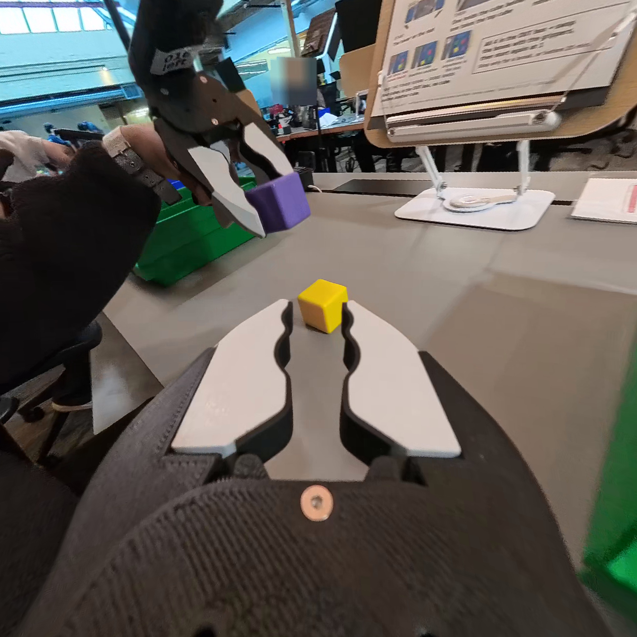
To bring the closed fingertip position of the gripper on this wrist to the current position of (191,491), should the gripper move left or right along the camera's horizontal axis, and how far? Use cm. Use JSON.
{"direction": "left", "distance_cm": 2.6}

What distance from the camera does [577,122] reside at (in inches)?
11.46

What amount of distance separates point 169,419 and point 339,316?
0.244m

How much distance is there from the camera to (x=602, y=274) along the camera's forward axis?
29.2 centimetres

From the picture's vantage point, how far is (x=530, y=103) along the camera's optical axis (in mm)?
304

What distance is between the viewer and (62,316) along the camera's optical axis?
0.927 ft

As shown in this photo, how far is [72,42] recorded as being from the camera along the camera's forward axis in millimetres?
4657

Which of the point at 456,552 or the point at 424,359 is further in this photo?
the point at 424,359

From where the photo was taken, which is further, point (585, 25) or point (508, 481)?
point (585, 25)

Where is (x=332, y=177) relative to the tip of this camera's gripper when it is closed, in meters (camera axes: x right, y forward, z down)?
(0.045, 0.693, -0.434)

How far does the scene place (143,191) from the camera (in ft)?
0.971

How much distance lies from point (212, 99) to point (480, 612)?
34.0 centimetres

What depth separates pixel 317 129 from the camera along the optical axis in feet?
6.544

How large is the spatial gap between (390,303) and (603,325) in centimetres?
19.1

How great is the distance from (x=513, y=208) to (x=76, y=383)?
5.125ft

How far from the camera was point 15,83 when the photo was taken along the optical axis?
14.740 feet

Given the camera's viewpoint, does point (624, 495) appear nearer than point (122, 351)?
Yes

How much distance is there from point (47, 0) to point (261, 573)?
25.949 feet

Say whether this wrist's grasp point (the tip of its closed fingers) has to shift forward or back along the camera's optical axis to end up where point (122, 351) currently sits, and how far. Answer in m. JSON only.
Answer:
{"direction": "forward", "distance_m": 0.686}

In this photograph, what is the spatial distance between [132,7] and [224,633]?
7388mm

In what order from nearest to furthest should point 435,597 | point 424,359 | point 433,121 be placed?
point 435,597 < point 424,359 < point 433,121

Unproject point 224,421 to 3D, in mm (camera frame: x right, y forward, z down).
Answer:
(-25, 70, 27)

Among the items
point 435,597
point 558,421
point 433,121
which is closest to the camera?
point 435,597

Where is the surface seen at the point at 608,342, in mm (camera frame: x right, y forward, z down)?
(247, 228, 21)

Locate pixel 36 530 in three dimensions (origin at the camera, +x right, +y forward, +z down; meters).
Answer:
(-0.183, 0.174, 0.138)

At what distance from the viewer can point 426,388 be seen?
0.265 feet

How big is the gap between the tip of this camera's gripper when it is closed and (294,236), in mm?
429
